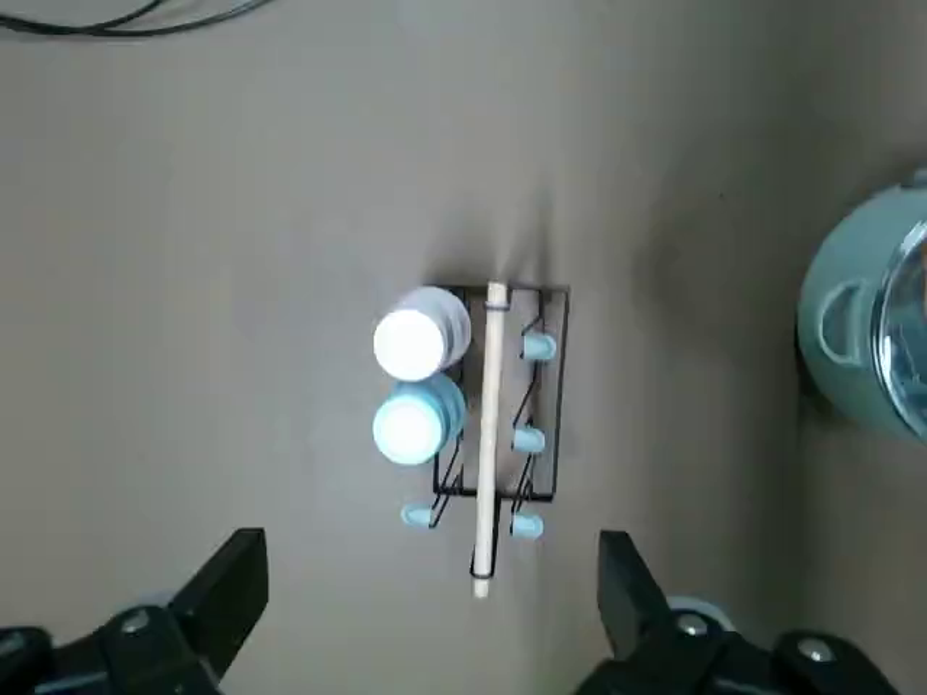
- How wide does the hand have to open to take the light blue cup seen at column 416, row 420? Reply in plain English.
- About 6.1 centimetres, judging by the image.
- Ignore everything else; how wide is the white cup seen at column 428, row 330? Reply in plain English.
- roughly 6.7 centimetres
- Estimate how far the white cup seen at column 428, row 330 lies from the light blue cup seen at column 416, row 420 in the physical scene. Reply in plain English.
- Approximately 7.1 centimetres.
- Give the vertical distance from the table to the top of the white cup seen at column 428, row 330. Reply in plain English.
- Its top is 17.3 centimetres up.
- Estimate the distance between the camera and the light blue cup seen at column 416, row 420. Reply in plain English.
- I'd estimate 43.7 centimetres.
